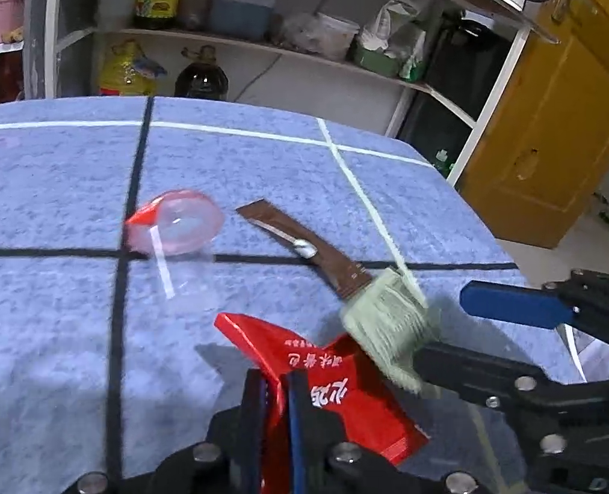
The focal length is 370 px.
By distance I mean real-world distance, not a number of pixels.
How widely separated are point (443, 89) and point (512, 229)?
60.1cm

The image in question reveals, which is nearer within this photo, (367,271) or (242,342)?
(242,342)

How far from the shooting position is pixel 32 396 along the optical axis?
103 millimetres

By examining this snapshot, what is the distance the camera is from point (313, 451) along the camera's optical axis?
0.242 feet

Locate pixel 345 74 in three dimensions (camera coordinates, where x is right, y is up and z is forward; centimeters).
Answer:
(14.2, 57.7, 113.4)

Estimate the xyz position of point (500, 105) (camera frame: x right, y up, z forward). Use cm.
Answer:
(57.3, 42.0, 91.2)

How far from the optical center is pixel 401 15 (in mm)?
806

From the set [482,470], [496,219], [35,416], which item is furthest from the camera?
[496,219]

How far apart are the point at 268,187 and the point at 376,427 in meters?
0.175

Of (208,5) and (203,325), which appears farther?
(208,5)

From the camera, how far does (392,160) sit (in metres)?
0.361

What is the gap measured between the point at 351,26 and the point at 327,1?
0.163 metres

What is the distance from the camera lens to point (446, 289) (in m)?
0.231

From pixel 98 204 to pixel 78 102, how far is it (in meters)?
0.163

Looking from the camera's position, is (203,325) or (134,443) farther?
(203,325)

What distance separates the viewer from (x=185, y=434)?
11.7cm

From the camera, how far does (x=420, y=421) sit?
0.494 feet

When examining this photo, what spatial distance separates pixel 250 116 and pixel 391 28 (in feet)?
2.534

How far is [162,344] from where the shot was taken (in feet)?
0.465

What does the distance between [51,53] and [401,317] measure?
764mm

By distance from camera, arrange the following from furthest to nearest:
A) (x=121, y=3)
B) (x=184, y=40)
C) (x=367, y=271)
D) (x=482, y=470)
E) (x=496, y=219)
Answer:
(x=496, y=219) > (x=184, y=40) > (x=121, y=3) > (x=367, y=271) > (x=482, y=470)

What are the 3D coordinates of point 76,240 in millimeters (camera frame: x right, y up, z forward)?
(-118, 6, 167)

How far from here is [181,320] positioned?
154 mm
